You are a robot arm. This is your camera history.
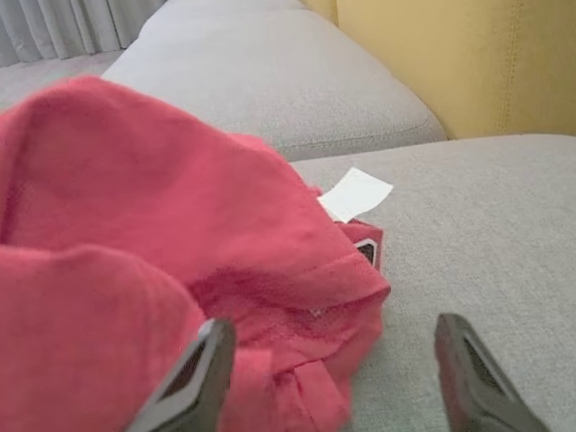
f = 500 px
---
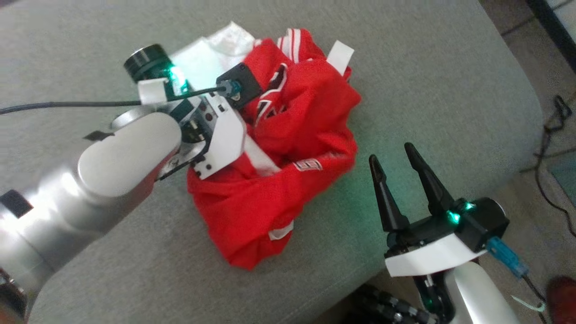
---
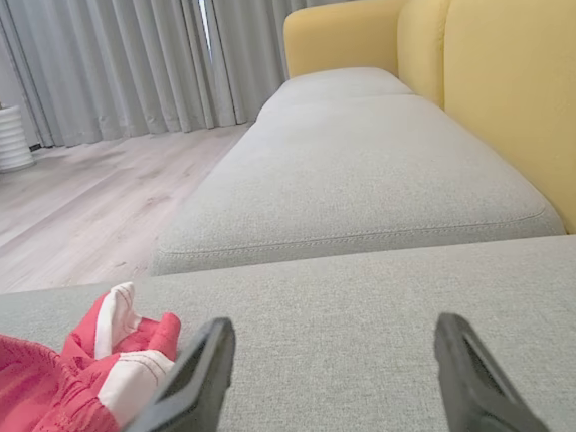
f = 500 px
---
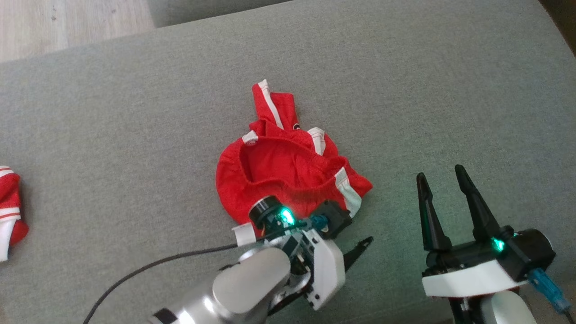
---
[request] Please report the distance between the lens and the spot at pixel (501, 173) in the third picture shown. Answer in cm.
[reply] 70.8 centimeters
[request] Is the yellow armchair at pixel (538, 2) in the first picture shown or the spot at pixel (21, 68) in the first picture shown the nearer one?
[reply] the yellow armchair at pixel (538, 2) in the first picture shown
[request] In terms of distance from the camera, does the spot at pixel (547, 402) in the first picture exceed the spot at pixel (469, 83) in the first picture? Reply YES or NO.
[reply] NO
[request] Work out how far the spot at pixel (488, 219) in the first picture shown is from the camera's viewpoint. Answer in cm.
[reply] 31.1 centimeters
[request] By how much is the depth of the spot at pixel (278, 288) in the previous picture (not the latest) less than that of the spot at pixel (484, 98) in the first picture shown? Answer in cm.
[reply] 20.2 centimeters
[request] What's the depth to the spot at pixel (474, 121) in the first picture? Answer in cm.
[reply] 62.1 centimeters
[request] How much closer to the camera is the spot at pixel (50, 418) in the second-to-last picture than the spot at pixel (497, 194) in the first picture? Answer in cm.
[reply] 13.7 centimeters
